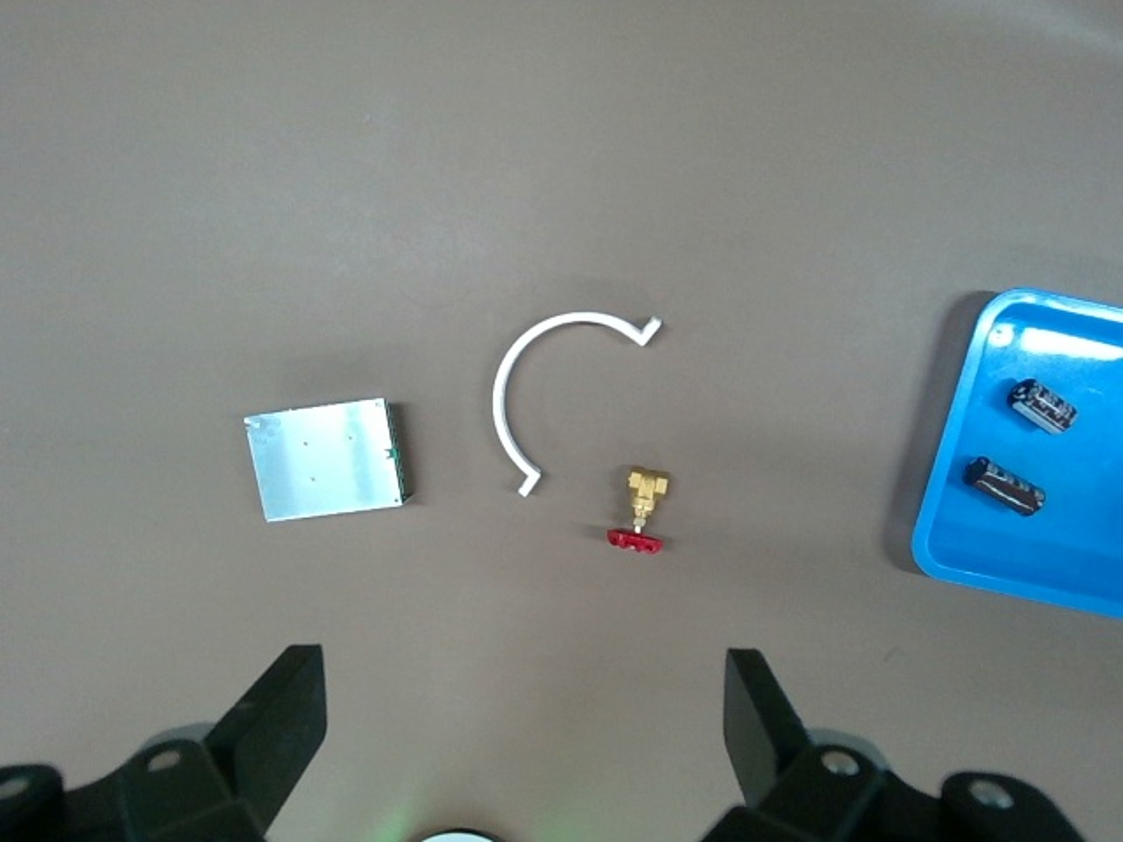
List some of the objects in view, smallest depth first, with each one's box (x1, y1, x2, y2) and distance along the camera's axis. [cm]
black capacitor: [1007, 379, 1077, 433], 58.9 cm
white curved plastic part: [493, 312, 662, 496], 59.4 cm
black capacitor: [963, 456, 1046, 516], 59.6 cm
silver metal box: [244, 398, 407, 521], 60.7 cm
brass valve: [628, 467, 669, 533], 61.3 cm
blue tray: [912, 289, 1123, 617], 63.0 cm

